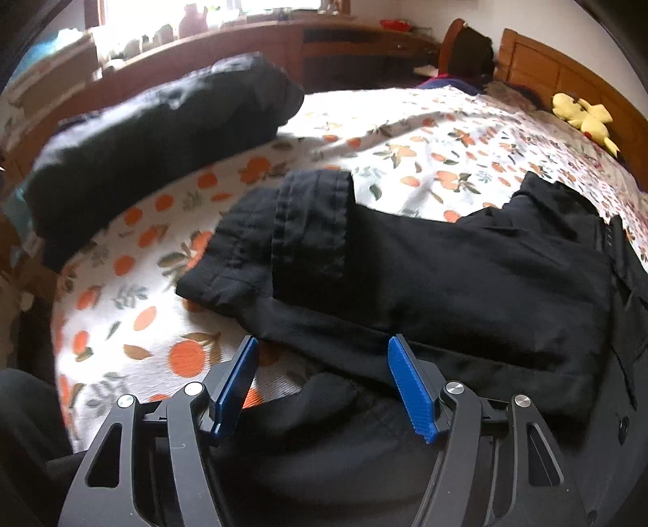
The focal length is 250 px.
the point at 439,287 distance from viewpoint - 13.2 cm
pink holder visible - No
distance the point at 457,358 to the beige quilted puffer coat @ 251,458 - Beige quilted puffer coat not found
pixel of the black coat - 465,284
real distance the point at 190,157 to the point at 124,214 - 9.5 cm
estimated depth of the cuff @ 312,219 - 12.9 cm
